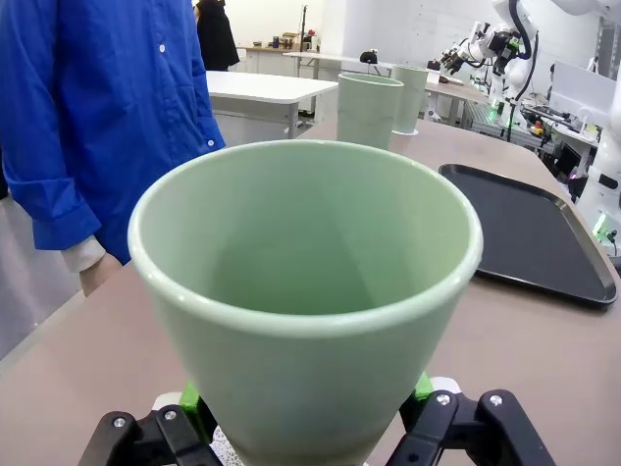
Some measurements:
In terms of distance to the camera, between the surface at (115,300) and the surface at (25,93) the larger belongs to the surface at (25,93).
The surface at (296,72) and the surface at (115,300) sit about 156.7 in from each other.
From the lens, the surface at (390,18) is about 176.8 in away.
Measured point to point, the surface at (380,95) and the surface at (390,18) are 203.9 in apart.
The camera sees the surface at (329,69) at a depth of 145.8 in.
Measured from the camera, the surface at (61,192) is 16.5 in away.
The camera's distance to the surface at (296,72) comes out to 148.8 in.
The camera is separated from the surface at (380,95) by 16.2 in.
